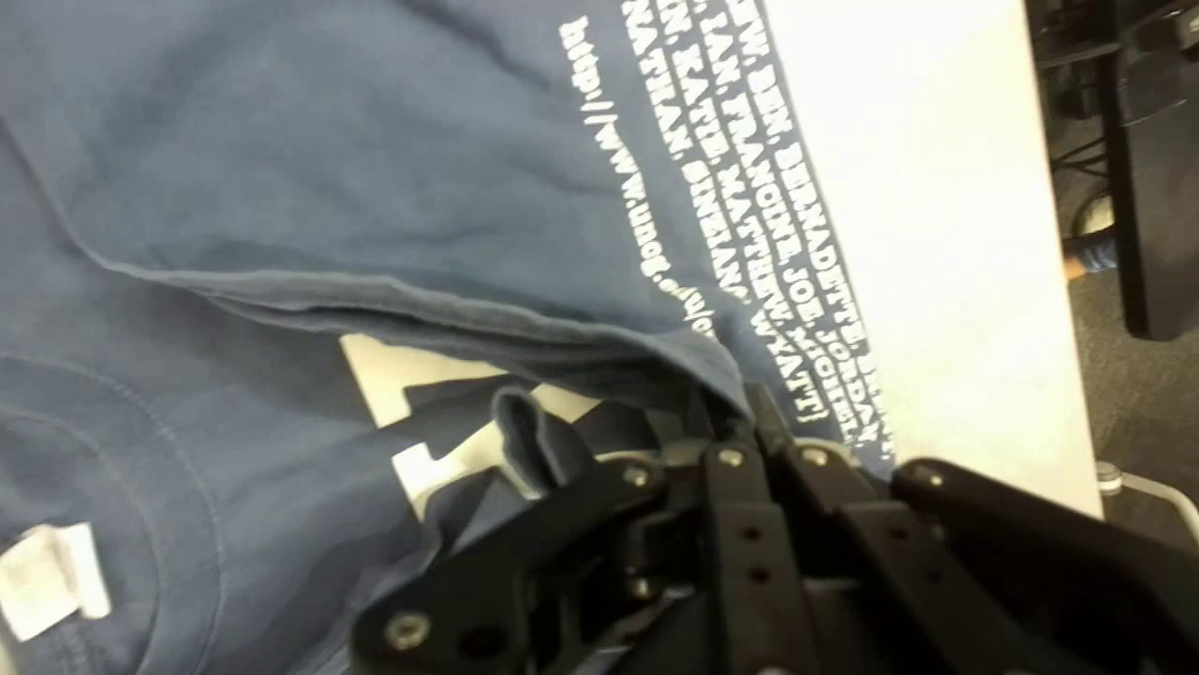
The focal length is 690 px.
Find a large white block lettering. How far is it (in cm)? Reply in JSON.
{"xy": [436, 470], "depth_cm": 28.4}
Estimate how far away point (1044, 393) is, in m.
0.392
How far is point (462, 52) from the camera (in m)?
0.266
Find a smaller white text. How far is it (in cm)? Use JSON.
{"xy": [675, 142], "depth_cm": 29.7}
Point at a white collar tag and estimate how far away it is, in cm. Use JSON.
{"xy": [43, 582], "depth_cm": 23.8}
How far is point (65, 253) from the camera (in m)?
0.232
